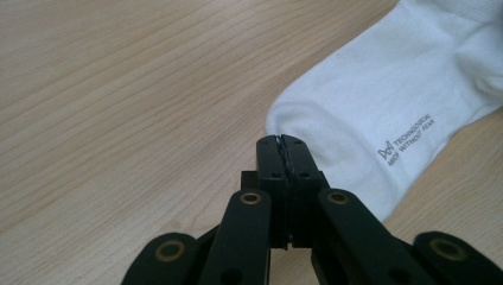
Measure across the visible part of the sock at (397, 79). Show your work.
Real span ≈ 8.5 cm
Opposite edges: (357, 38), (451, 134)
Span in pixels = √((451 - 357)² + (134 - 38)²) = 134 px
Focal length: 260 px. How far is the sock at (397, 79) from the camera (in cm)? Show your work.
Distance from the camera = focal length × real span / span in pixels = 260 × 8.5 / 134 = 16.5 cm
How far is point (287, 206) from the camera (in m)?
0.082
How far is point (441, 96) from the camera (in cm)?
16.5
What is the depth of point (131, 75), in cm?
17.2
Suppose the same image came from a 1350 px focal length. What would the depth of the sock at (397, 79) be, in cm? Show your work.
Distance from the camera = focal length × real span / span in pixels = 1350 × 8.5 / 134 = 85.6 cm
